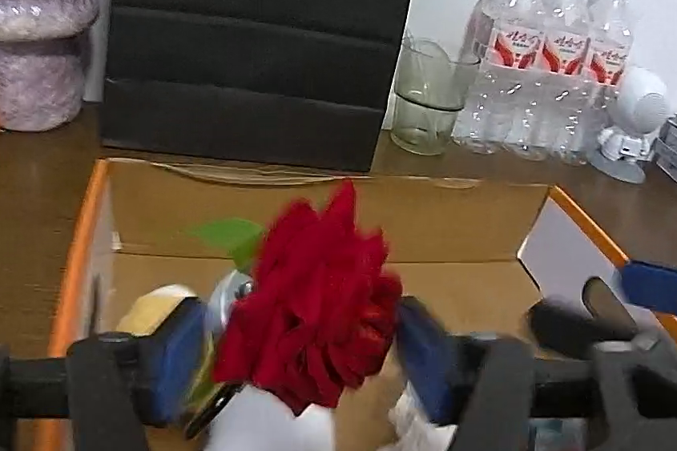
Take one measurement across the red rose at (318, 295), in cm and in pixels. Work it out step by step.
Physical span ≈ 3.4 cm
Endpoints: (254, 268), (393, 327)
Span in pixels = sqrt((393 - 254)^2 + (327 - 268)^2) = 151 px
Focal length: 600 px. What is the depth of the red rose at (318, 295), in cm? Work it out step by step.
Depth = focal length * physical span / span in pixels = 600 * 3.4 / 151 = 13.5 cm
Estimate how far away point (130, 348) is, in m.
0.10
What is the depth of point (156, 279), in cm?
37.7
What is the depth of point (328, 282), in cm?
13.1
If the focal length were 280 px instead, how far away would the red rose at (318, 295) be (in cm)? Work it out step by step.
Depth = focal length * physical span / span in pixels = 280 * 3.4 / 151 = 6.3 cm
